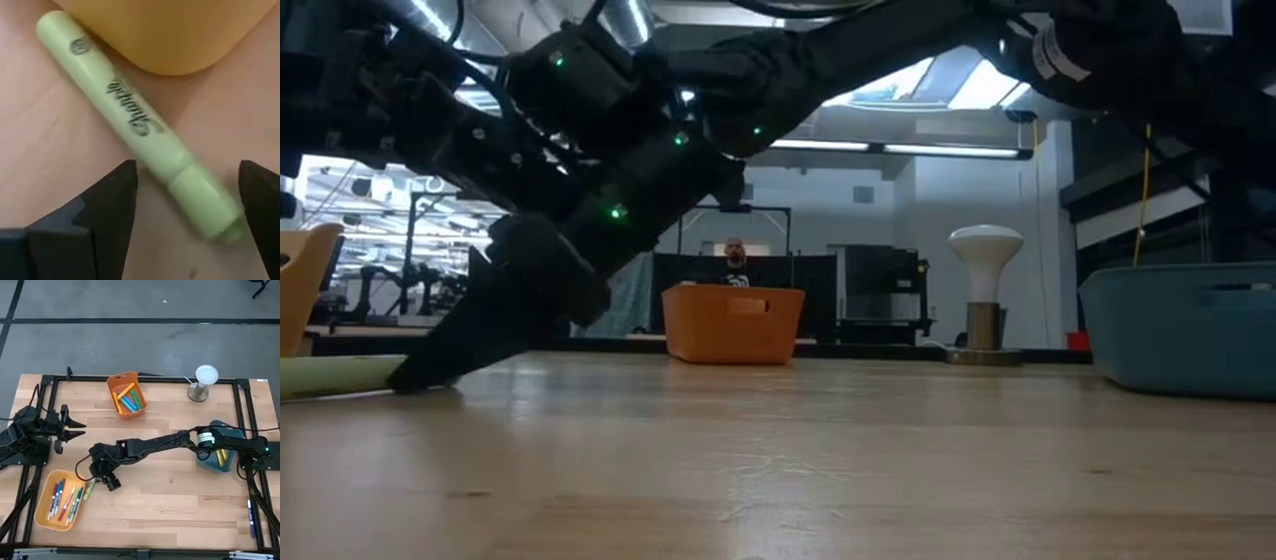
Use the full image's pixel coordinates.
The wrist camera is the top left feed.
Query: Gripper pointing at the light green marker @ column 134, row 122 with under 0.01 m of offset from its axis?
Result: Nope.
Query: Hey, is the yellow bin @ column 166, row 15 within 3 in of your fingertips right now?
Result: Yep.
